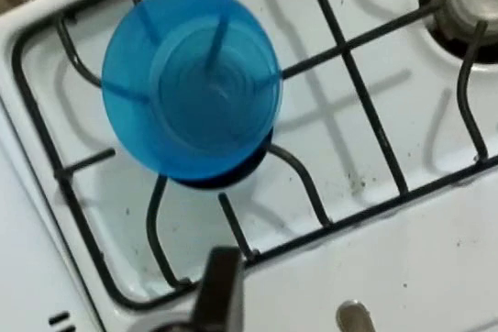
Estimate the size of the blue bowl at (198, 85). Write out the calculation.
Real span ≈ 12.9 cm
Edge pixels: (135, 5), (245, 162)
Span in the image = sqrt((245 - 135)^2 + (162 - 5)^2) = 192 px
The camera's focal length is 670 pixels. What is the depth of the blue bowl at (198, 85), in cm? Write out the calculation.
Distance from the camera = focal length * real span / span in the image = 670 * 12.9 / 192 = 45.0 cm
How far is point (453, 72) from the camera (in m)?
0.481
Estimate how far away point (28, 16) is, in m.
0.497
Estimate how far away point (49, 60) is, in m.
0.509
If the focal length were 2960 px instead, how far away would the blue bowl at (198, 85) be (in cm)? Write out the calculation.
Distance from the camera = focal length * real span / span in the image = 2960 * 12.9 / 192 = 198.9 cm
